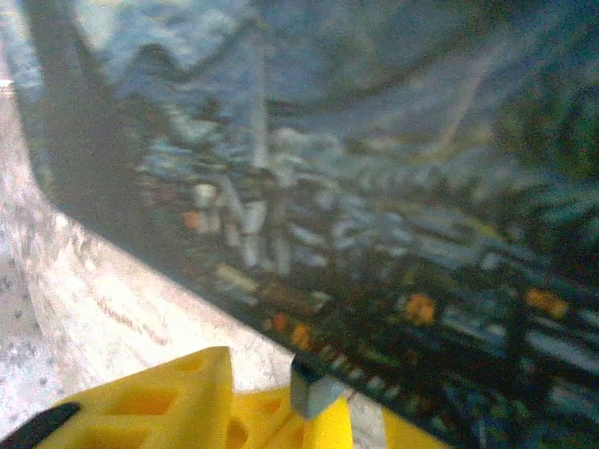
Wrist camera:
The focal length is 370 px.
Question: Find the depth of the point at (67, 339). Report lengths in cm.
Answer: Roughly 44.8 cm from the viewpoint.

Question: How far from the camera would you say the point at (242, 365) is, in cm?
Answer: 19.8 cm from the camera.

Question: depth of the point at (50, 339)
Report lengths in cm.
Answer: Around 51.3 cm.

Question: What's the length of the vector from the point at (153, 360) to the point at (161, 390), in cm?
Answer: Around 24.1 cm, point to point.

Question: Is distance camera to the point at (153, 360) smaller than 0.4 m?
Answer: Yes

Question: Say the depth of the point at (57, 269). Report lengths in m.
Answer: 0.402 m or so.

